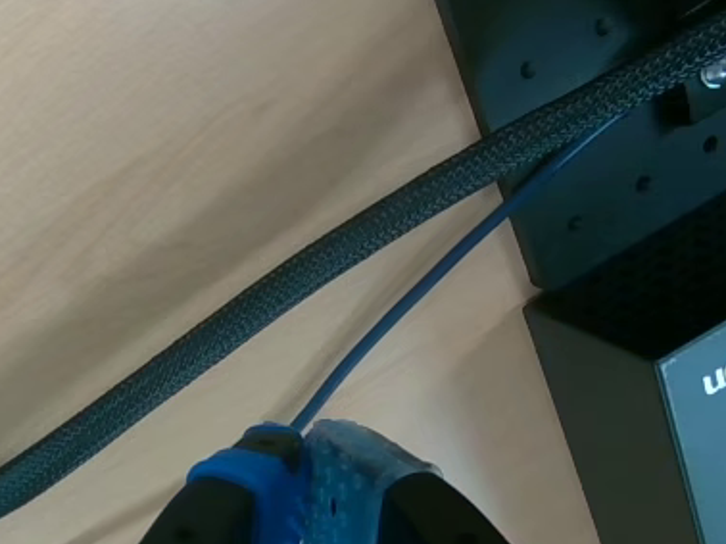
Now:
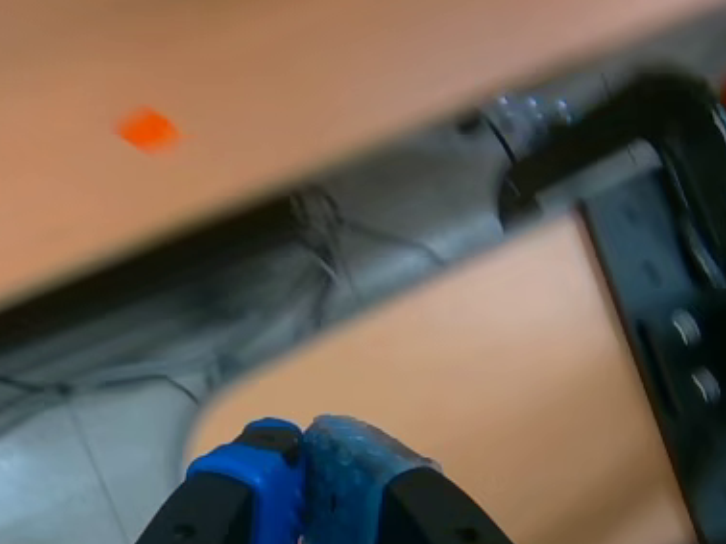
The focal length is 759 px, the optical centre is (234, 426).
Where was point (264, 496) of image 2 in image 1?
on the gripper
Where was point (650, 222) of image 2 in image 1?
out of view
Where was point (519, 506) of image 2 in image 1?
[227, 126]
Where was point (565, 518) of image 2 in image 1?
[298, 136]
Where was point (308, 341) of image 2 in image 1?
out of view
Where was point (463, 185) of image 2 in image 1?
out of view
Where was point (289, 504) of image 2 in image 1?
on the gripper
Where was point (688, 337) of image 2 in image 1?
out of view
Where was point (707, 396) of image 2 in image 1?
out of view
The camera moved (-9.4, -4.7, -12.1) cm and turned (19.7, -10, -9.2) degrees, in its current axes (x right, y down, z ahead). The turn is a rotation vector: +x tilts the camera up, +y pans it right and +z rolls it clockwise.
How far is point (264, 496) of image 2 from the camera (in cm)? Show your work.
In image 1: it moves with the camera, so can't triangulate
Estimated depth ≈ 10.9 cm
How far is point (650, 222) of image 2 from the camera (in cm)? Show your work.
In image 1: out of view, so can't triangulate
Estimated depth ≈ 37.5 cm
